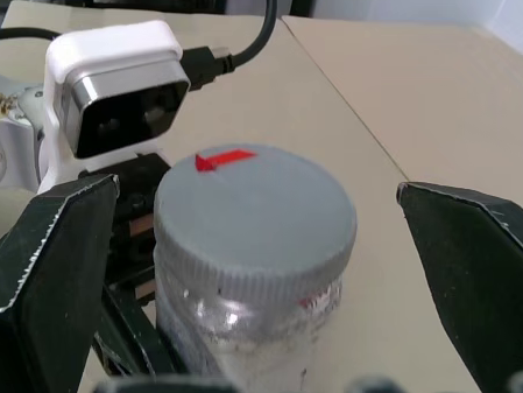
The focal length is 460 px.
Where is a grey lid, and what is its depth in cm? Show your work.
Position in the image: (256, 230)
Edge pixels: (155, 204), (352, 243)
Apparent span = √((352 − 155)² + (243 − 204)²) = 201 px
Actual span ≈ 4.6 cm
Distance from the camera = focal length × actual span ÷ apparent span = 460 × 4.6 ÷ 201 = 10.5 cm
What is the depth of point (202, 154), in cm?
12.7
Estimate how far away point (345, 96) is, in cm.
56.7
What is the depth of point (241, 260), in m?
0.10
